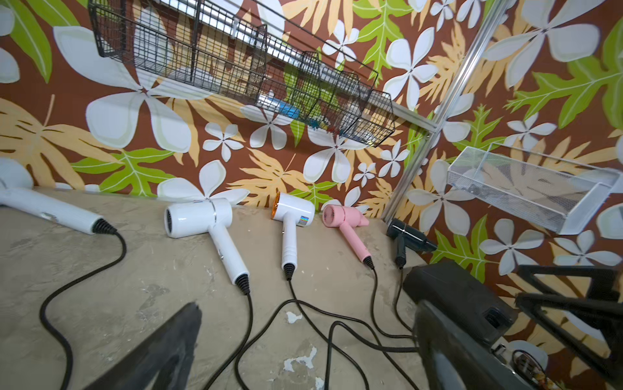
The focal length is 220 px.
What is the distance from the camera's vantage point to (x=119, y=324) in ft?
0.937

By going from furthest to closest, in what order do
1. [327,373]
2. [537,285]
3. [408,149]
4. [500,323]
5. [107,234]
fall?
[408,149] → [500,323] → [107,234] → [327,373] → [537,285]

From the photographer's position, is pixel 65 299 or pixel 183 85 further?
pixel 183 85

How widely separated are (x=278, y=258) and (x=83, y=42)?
524mm

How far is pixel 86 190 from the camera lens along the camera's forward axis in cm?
48.4

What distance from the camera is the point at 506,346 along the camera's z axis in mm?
526

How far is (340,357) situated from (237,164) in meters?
0.478

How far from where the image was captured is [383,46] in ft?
1.986

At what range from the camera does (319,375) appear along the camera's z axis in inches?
12.61

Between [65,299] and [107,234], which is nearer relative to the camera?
[65,299]

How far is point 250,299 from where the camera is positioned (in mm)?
374

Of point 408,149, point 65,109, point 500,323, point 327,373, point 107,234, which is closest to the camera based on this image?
point 327,373

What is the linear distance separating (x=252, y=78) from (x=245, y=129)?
4.66 inches

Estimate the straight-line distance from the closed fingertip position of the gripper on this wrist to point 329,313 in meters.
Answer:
0.363

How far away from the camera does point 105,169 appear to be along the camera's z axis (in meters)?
0.488

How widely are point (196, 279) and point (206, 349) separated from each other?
0.375 ft

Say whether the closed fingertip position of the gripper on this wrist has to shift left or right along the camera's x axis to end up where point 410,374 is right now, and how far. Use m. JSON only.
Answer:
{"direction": "right", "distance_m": 0.174}

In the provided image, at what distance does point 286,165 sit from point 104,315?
48.6 centimetres

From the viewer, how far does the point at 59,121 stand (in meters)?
0.421

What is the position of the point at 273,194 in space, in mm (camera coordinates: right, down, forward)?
(-114, 8, 697)

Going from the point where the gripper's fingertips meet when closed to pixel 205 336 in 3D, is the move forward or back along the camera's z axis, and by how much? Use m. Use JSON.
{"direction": "forward", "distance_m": 0.215}

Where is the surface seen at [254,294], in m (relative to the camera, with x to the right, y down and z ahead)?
(-0.098, 0.174, 0.396)

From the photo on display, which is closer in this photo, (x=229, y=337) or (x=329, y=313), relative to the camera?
(x=229, y=337)

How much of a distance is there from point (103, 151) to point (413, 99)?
2.840ft

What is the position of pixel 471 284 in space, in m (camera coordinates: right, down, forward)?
(0.431, 0.231, 0.579)

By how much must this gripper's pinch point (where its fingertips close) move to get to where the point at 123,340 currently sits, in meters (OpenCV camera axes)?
(-0.234, 0.124, 0.178)

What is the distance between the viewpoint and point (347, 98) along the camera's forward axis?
0.628 meters
